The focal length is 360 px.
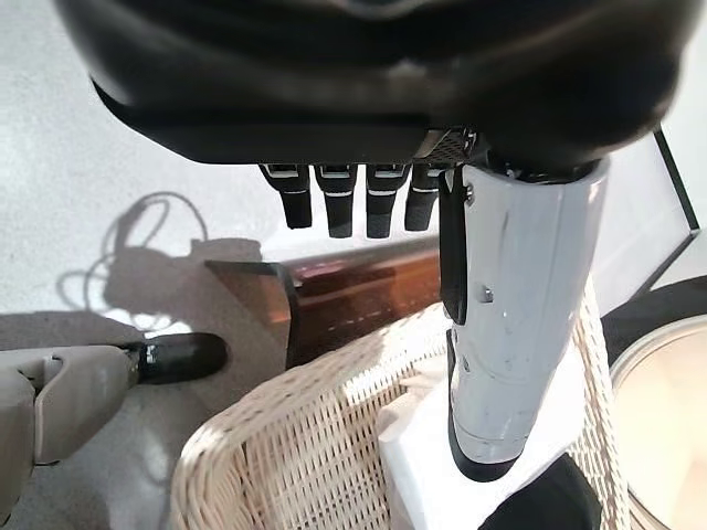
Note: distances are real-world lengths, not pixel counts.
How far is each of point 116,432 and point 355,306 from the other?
44.5 centimetres

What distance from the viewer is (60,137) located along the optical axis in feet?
1.61

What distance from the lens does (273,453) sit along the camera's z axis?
0.21 metres

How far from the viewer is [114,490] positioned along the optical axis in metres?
0.47

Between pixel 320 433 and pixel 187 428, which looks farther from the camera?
pixel 187 428

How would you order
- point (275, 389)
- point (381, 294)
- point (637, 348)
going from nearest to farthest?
point (275, 389) → point (381, 294) → point (637, 348)

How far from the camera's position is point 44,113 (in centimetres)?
48.7

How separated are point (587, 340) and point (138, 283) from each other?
1.799 ft

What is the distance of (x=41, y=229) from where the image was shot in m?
0.47

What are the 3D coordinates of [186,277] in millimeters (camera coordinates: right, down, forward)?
(-268, 28, 540)

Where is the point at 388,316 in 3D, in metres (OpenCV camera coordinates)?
(0.020, 0.045, 0.278)

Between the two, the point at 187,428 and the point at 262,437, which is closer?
the point at 262,437

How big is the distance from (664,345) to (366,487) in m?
0.42

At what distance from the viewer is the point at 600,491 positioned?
12.36 inches

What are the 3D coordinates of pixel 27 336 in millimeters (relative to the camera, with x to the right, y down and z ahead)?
(-426, 98, 448)

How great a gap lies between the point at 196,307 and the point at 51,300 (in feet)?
0.57

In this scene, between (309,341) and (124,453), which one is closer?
(309,341)

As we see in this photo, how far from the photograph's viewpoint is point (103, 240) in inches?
19.60

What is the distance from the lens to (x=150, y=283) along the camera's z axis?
518 millimetres

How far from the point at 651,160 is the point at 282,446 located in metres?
1.80

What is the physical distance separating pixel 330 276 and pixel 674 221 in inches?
71.73

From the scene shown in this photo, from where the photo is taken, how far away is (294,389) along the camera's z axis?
6.79 inches

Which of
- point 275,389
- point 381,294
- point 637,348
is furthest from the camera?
point 637,348
